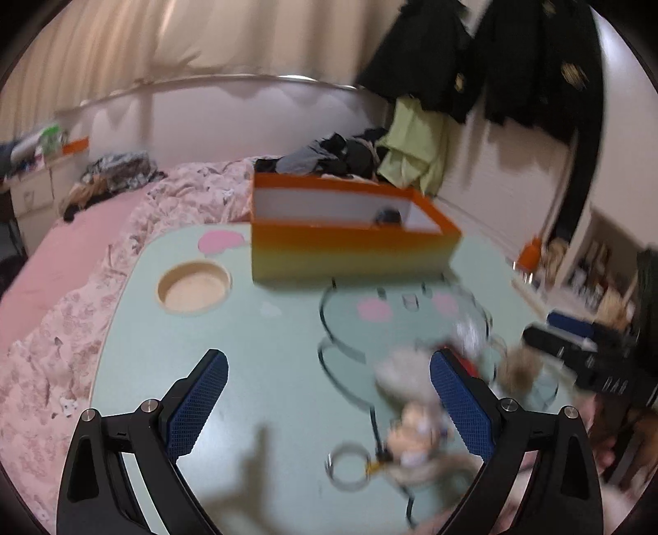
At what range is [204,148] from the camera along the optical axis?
115.9 cm

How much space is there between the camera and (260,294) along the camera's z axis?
9.35 inches

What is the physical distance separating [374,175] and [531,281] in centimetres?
95.6

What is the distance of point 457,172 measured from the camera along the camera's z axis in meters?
1.012

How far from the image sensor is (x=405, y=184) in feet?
3.797

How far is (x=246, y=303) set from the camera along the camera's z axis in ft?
0.738

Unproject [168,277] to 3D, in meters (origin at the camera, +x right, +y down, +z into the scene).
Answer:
(-0.170, -0.002, 0.230)

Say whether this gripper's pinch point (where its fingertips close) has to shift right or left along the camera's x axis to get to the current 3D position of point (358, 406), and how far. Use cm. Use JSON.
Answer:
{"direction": "right", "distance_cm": 2.1}

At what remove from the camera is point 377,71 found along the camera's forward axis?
1015 millimetres

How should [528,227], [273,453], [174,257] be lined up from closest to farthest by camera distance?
1. [273,453]
2. [174,257]
3. [528,227]

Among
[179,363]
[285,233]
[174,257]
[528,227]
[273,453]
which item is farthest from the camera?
[528,227]

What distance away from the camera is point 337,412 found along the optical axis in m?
0.157

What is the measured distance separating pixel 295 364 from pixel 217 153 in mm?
1412

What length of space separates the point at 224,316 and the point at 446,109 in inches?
42.44

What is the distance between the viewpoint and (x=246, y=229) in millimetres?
323

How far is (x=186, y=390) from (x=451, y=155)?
131.2cm

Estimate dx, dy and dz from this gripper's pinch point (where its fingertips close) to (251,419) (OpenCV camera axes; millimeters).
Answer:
(-51, 57, 12)

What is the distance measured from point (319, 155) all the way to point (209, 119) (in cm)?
67.6

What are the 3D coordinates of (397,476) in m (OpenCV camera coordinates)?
(0.043, 0.122, 0.118)

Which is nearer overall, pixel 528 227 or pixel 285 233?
pixel 285 233

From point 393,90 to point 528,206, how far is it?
867 mm

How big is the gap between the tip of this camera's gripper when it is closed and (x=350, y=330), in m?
0.092

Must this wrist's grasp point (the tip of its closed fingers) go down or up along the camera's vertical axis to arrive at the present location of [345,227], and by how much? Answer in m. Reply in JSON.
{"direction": "up", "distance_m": 0.081}

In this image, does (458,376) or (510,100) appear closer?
(458,376)

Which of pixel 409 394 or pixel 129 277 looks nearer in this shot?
pixel 409 394

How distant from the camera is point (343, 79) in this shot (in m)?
1.131

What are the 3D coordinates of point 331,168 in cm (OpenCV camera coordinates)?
(1.3, -50.2, 107.9)
